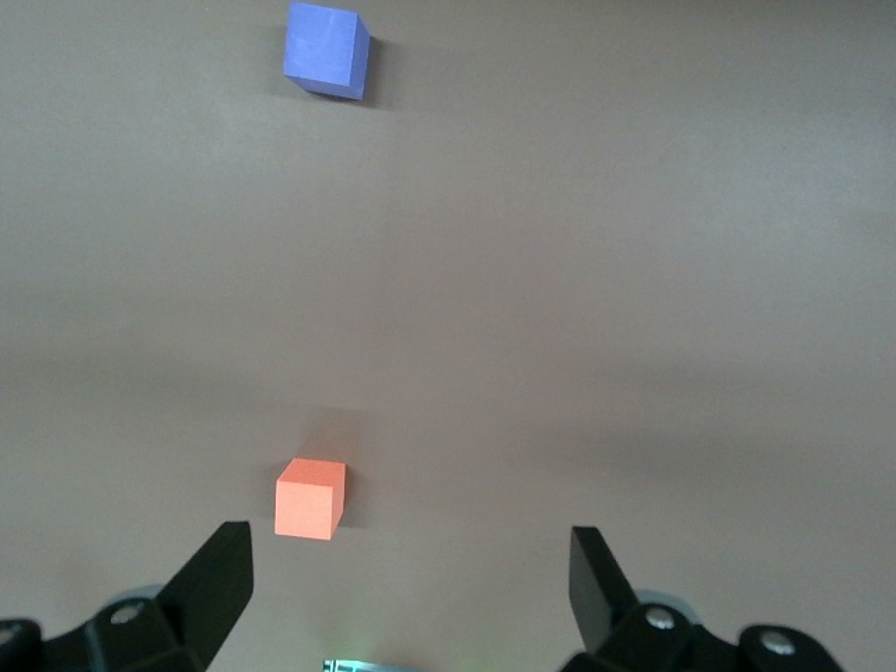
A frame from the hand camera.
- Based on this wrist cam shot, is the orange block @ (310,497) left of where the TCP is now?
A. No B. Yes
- B. Yes
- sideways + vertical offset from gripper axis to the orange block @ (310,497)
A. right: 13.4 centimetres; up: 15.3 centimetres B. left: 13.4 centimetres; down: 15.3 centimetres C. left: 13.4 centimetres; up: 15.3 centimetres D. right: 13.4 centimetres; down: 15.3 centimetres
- B. left: 13.4 centimetres; down: 15.3 centimetres
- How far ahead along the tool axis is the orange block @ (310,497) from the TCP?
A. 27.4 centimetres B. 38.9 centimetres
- B. 38.9 centimetres
